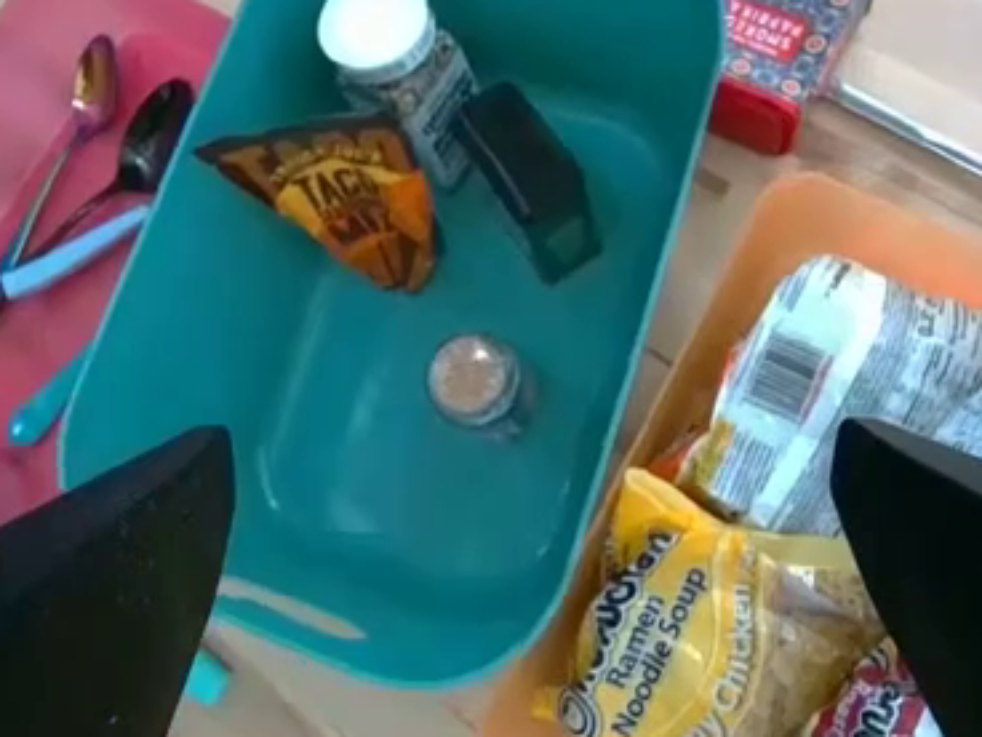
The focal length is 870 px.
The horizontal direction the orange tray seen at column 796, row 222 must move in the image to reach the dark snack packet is left.
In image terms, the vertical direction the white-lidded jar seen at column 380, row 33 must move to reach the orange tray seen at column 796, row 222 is down.
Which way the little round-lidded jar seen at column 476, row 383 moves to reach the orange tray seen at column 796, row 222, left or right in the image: right.
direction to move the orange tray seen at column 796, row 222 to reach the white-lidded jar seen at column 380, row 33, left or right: left
